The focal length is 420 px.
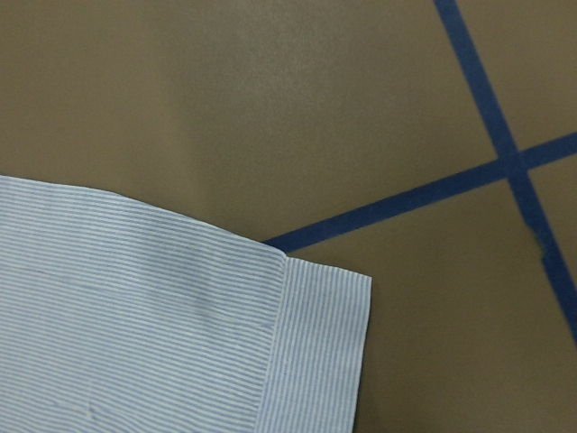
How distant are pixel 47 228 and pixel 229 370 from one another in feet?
0.40

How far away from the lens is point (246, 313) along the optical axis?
0.20 meters

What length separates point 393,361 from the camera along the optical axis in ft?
0.61

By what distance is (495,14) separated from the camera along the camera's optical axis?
191mm

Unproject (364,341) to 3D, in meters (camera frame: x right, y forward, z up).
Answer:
(0.034, 0.189, -0.057)

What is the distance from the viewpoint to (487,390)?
180 mm

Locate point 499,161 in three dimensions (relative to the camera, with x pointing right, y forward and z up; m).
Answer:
(0.094, 0.187, 0.024)

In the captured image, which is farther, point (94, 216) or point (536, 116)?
point (94, 216)

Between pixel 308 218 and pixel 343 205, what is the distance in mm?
17

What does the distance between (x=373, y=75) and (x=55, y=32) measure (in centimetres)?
17.5

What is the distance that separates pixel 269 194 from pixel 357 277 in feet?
0.19

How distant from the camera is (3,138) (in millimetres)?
229

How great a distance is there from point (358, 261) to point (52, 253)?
15.7 centimetres

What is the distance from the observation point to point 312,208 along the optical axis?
19.9 centimetres

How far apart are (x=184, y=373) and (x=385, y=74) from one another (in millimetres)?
172

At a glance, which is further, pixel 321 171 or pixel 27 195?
pixel 27 195

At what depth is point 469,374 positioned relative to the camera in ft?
0.60

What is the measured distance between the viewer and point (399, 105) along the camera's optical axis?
0.643 feet

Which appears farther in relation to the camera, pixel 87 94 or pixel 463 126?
pixel 87 94

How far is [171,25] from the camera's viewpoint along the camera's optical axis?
217mm

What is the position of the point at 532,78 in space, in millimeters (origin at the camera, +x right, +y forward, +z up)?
(109, 187, 61)
